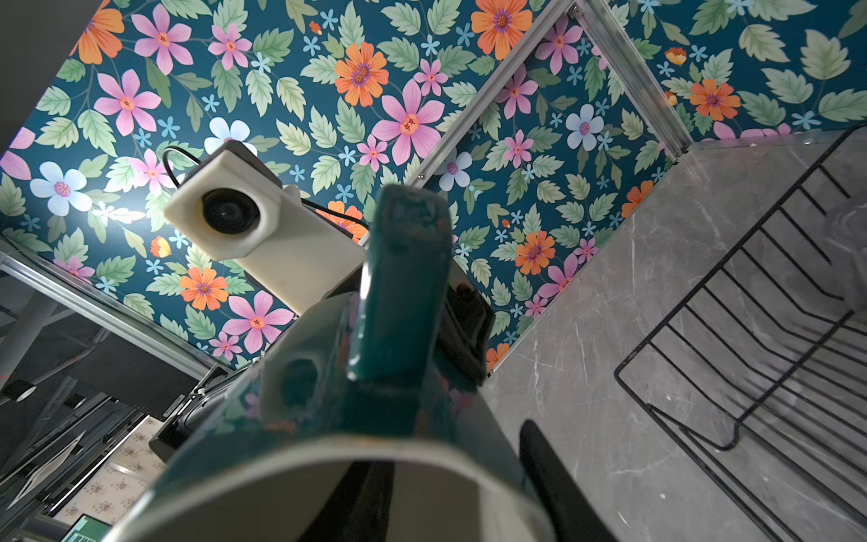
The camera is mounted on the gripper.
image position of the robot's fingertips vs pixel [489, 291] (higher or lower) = lower
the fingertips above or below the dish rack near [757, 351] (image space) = below
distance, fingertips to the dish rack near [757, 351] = 43cm
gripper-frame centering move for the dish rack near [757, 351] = right 35cm; down 15cm
